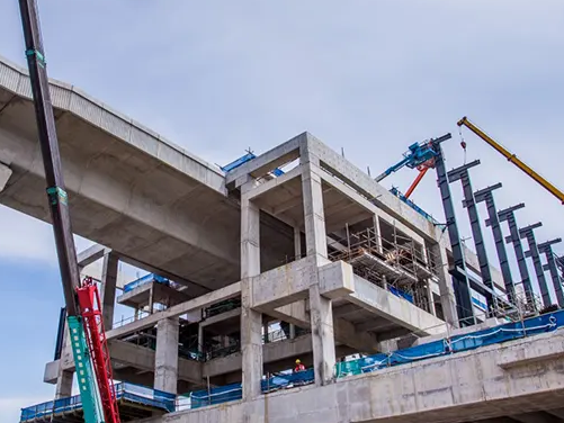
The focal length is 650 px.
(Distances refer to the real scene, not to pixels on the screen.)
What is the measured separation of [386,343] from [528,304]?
422 inches

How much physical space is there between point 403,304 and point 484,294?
13793mm

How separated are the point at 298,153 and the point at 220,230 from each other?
5.51m

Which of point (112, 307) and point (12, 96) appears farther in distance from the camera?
point (112, 307)

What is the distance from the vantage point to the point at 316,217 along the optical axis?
26936mm

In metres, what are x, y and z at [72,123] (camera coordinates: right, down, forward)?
(-7.69, -3.24, 23.17)

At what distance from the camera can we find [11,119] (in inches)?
883

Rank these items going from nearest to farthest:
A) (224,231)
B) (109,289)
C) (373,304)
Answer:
(373,304) → (224,231) → (109,289)

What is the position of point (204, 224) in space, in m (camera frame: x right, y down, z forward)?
(-3.71, 0.62, 30.24)

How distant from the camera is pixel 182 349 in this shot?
119 ft

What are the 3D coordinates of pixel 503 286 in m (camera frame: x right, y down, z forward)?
(14.10, 4.88, 43.82)

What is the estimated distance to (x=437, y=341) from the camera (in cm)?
2188

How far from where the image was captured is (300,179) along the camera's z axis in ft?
95.1

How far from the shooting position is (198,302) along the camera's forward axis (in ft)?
96.4

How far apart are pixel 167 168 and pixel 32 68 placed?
264 inches

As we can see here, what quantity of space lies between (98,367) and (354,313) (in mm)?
14130

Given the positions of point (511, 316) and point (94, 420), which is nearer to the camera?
point (94, 420)

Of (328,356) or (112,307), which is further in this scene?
(112,307)

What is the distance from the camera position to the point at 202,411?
25.9 m

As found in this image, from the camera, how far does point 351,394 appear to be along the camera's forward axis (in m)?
22.5

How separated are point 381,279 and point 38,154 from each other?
59.0 ft

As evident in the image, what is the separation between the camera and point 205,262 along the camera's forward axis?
30.9m

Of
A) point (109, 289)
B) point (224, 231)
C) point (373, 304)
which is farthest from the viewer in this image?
point (109, 289)
